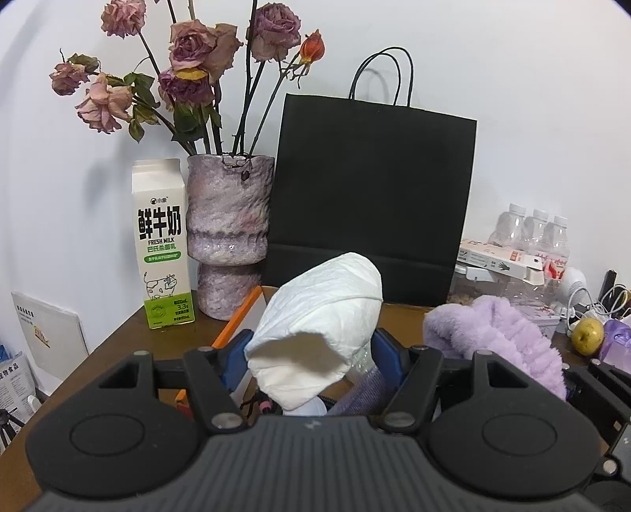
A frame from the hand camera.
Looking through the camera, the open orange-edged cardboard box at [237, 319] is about 30 cm away.
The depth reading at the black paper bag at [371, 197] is 36 cm.
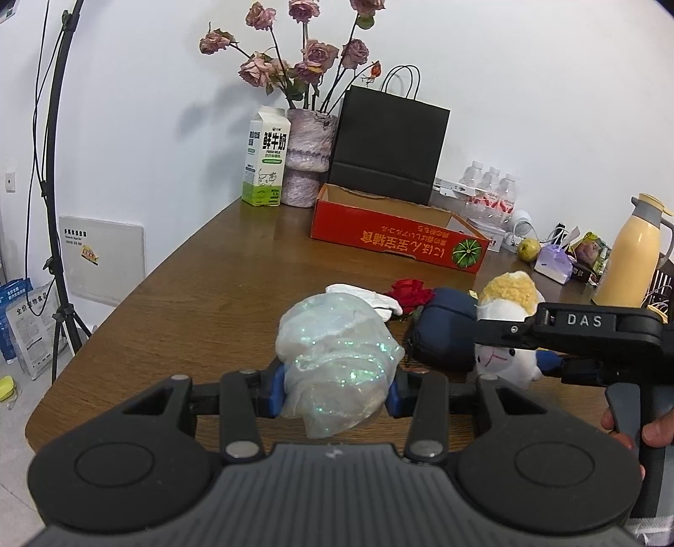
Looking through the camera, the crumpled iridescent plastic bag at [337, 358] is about 11 cm away.
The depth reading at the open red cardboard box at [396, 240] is 54 cm.
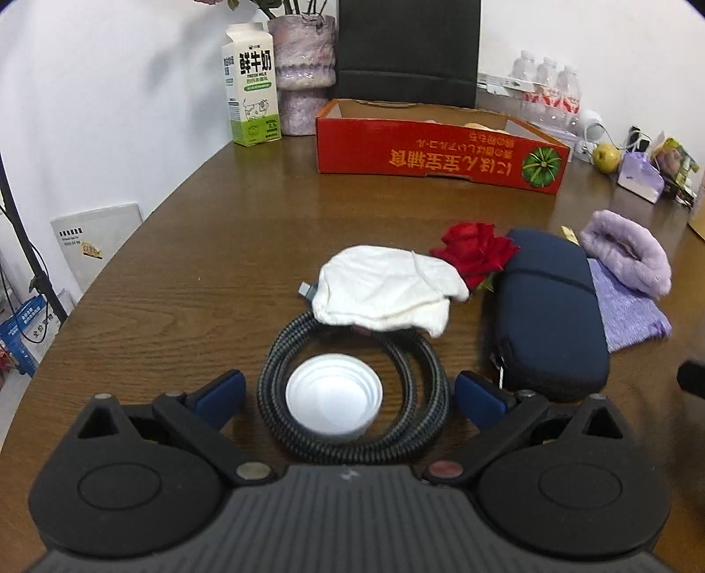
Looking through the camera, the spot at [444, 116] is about 52 cm away.
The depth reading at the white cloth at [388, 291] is 15 cm.
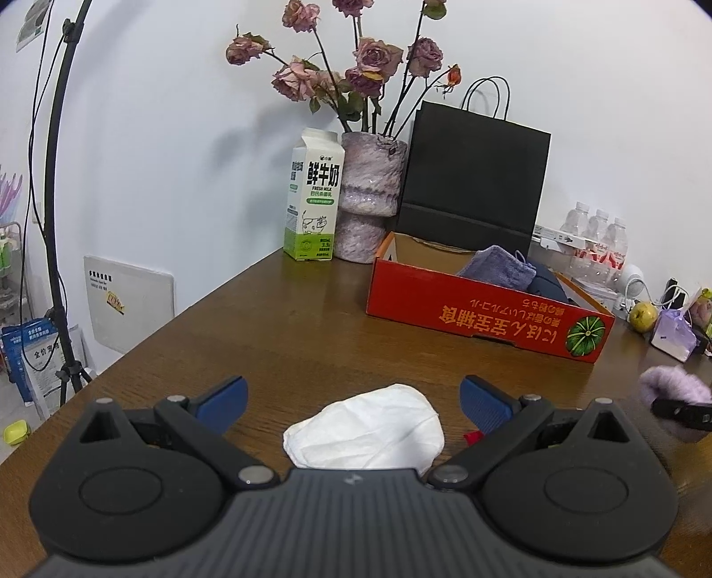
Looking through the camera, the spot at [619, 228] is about 59 cm away.
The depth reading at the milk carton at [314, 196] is 54 cm.
